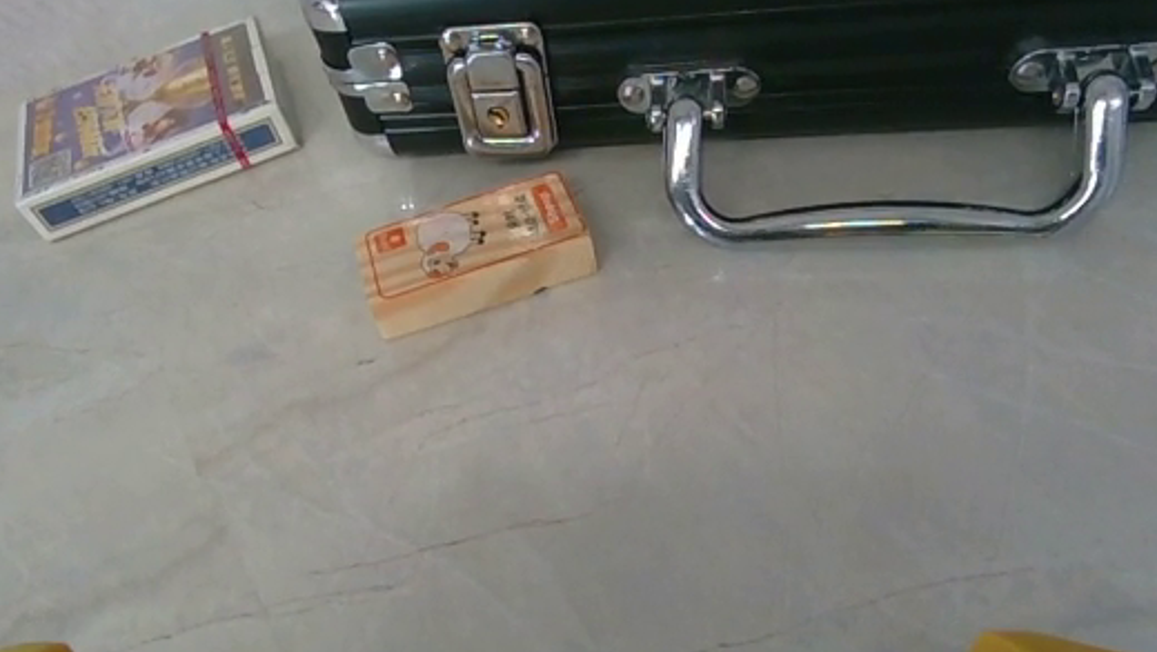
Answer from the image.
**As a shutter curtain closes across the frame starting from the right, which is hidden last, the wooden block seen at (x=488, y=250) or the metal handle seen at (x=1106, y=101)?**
the wooden block

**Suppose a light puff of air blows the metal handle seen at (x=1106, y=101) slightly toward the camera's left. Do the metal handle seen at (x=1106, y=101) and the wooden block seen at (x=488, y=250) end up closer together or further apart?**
closer together

